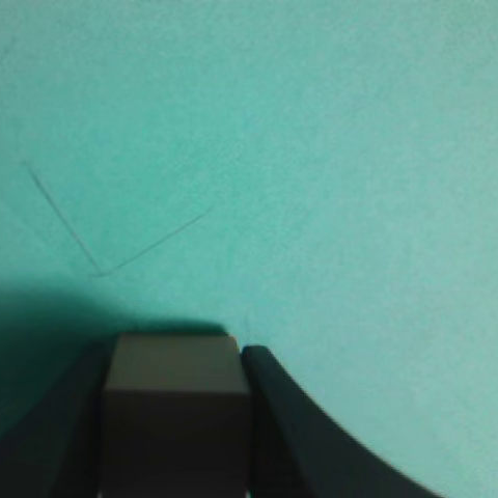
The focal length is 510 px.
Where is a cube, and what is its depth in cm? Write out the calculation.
Position in the image: (172, 415)
Endpoints: (102, 415), (251, 415)
Span in pixels = 251 - 102 = 149 px
Actual span: about 2.8 cm
Distance from the camera = focal length * actual span / span in pixels = 510 * 2.8 / 149 = 9.6 cm
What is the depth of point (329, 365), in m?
0.13
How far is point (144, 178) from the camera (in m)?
0.12
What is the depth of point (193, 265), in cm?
12.3
